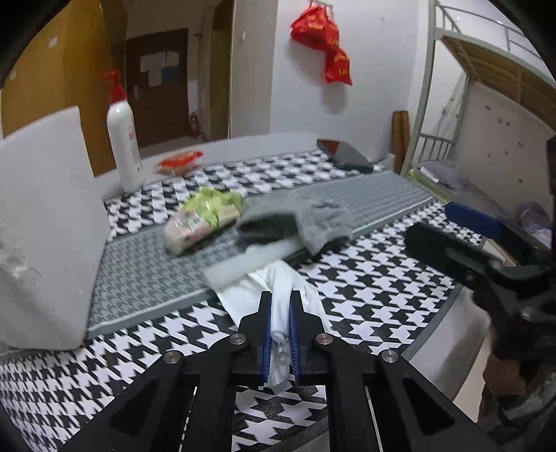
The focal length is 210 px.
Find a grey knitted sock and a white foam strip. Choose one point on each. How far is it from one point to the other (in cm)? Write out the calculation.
Grey knitted sock: at (306, 217), depth ≈ 18.2 cm
White foam strip: at (250, 266), depth ≈ 16.9 cm
Difference in the image plane ≈ 6.1 cm
Depth difference = 18.2 - 16.9 = 1.3 cm
Total distance = √(difference in the image plane² + depth difference²) = √(6.1² + 1.3²) = 6.2 cm
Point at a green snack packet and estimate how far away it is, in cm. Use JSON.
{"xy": [204, 214], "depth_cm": 19.2}
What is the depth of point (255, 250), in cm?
17.9
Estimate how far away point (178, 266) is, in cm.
17.8
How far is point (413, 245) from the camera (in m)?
0.089
